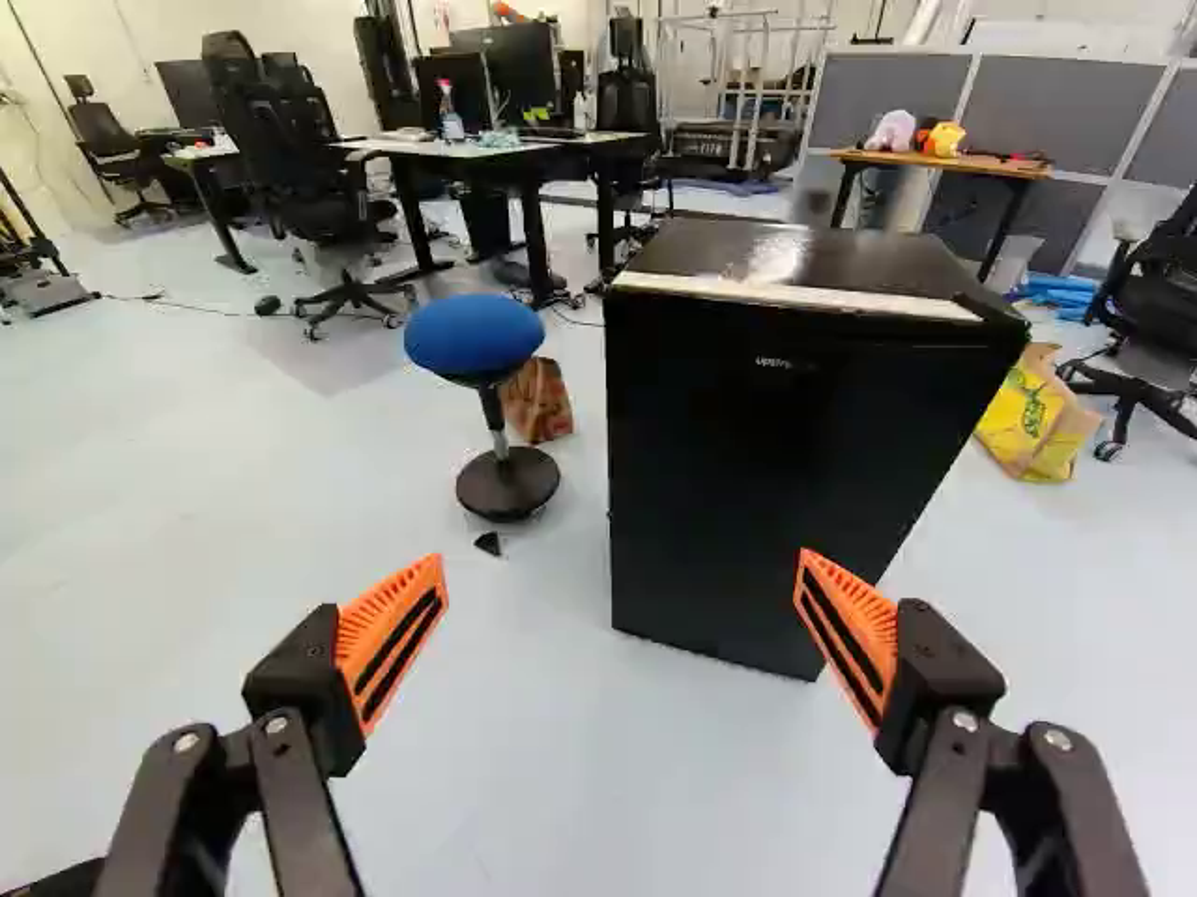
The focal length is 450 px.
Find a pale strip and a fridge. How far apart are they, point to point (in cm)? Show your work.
Pale strip: at (805, 292), depth ≈ 53.8 cm
Fridge: at (786, 468), depth ≈ 63.0 cm
Gap across the image ≈ 21.3 cm
Depth gap = 63.0 − 53.8 = 9.2 cm
Total distance = √(gap across the image² + depth gap²) = √(21.3² + 9.2²) = 23.2 cm
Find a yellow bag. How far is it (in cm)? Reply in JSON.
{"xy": [1033, 415], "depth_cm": 140.9}
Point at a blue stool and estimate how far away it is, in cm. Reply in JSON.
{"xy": [474, 337], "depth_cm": 93.5}
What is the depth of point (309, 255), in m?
2.670
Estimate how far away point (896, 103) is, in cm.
244.0
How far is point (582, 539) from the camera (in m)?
1.280
